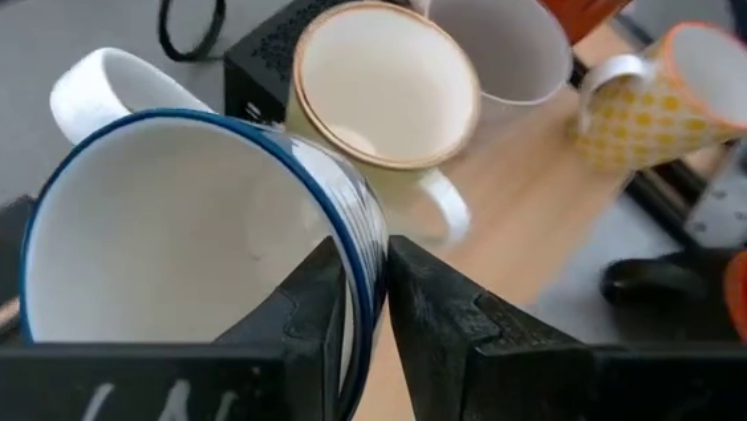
Which would a vertical shutter slit moving right-to-left across the frame expose first, the yellow patterned mug seen at (650, 101) or the cream mug seen at (385, 89)?
Answer:
the yellow patterned mug
Suppose someone at the camera is told the pale mug seen at (499, 35) is leftward of the cream mug seen at (385, 89). Were they told the truth?
Answer:
no
If you index the photo as a matrix with rows counted from the top, does the yellow patterned mug seen at (650, 101) sit in a later row than the pale mug seen at (499, 35)?
Answer:
yes
